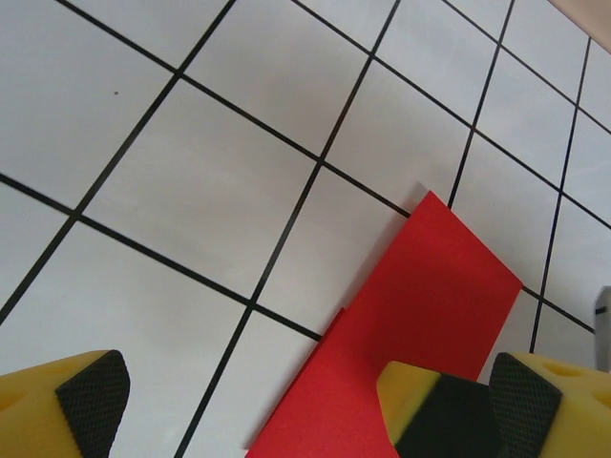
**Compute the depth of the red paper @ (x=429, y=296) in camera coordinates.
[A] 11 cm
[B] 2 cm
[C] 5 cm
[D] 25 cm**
D

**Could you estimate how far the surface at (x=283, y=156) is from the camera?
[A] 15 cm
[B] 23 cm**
B

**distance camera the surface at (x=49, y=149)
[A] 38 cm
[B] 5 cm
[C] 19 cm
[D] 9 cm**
C

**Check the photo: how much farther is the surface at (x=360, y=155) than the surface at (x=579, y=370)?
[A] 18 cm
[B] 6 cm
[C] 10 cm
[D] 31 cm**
A

